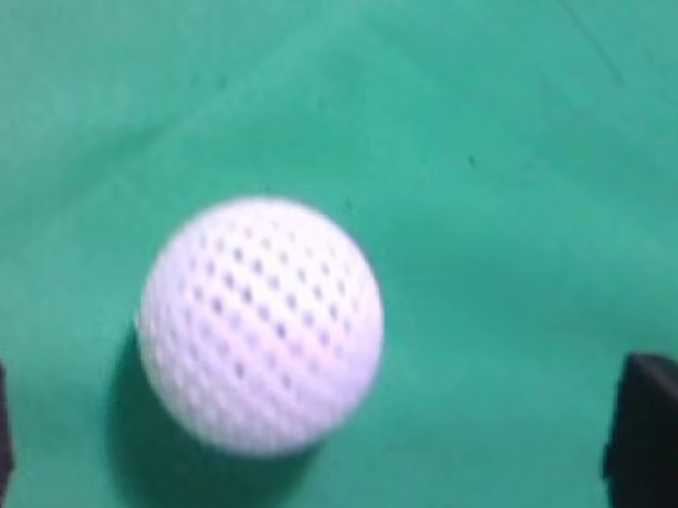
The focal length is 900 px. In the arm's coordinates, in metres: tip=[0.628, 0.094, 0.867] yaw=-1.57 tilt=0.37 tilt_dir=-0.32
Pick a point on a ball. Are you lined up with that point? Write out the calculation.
Ball: at (261, 325)
Spot straight below the gripper: (306, 397)
Gap right in the picture: about -0.007 m
Gap up in the picture: about 0.011 m
Picture right, in the arm's axes = (cos(yaw), sin(yaw)) = (cos(-1.57), sin(-1.57)) = (0.001, -1.000)
Picture up, in the arm's axes = (-sin(yaw), cos(yaw)) = (1.000, 0.001)
Move = gap right * picture right + gap up * picture up = -0.007 * (0.001, -1.000) + 0.011 * (1.000, 0.001) = (0.011, 0.007) m
New position = tip + move = (0.628, 0.094) + (0.011, 0.007) = (0.639, 0.101) m
Distance to move = sqrt(0.011^2 + 0.007^2) = 0.013 m
Lined up (within 0.02 m)? 0.013 < 0.02, so yes
